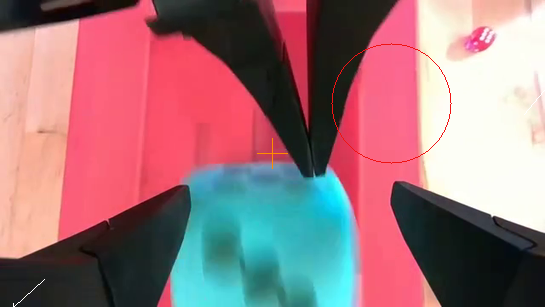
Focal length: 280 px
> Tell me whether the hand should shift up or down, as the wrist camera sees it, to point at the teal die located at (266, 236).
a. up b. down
b
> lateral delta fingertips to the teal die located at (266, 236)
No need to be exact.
left: 13 mm
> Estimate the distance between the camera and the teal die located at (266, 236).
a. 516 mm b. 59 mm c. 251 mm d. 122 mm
d
